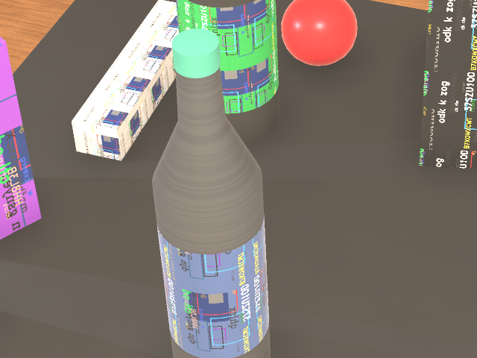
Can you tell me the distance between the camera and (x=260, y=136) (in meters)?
1.222

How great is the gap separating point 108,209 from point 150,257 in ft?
0.244

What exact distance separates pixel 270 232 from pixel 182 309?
19.9 centimetres

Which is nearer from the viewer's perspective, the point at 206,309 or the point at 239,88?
the point at 206,309

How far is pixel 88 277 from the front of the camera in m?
1.104

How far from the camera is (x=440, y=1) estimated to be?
1.069 metres

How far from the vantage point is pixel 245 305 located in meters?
0.949

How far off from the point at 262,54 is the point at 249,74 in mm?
21

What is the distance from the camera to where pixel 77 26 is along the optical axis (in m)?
1.379

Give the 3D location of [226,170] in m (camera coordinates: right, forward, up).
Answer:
(-0.008, 0.874, 0.006)

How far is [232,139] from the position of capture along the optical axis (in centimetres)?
87.7

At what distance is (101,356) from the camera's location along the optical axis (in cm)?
103.8

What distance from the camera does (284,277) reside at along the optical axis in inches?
43.01

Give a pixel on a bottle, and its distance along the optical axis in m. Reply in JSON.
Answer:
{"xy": [210, 218], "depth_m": 0.882}

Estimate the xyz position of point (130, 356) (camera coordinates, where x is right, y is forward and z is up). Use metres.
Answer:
(-0.085, 1.036, -0.140)

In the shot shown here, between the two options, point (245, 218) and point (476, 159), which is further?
point (476, 159)

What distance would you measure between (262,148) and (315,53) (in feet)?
0.392

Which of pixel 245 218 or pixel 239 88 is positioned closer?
pixel 245 218
